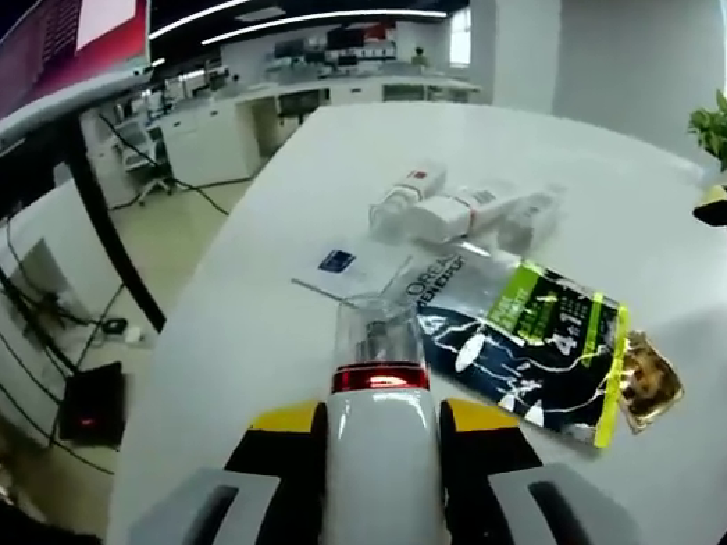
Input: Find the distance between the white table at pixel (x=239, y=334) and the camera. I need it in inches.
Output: about 6.7 inches
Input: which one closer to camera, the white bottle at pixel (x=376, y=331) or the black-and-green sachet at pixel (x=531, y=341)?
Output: the white bottle
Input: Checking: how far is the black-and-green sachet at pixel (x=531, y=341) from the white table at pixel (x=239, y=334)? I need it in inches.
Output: about 6.9 inches
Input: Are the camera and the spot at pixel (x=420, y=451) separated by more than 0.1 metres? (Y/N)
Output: N
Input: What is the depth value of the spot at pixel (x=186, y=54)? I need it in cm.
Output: about 342.6 centimetres
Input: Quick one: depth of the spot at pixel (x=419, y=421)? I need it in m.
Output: about 0.086 metres
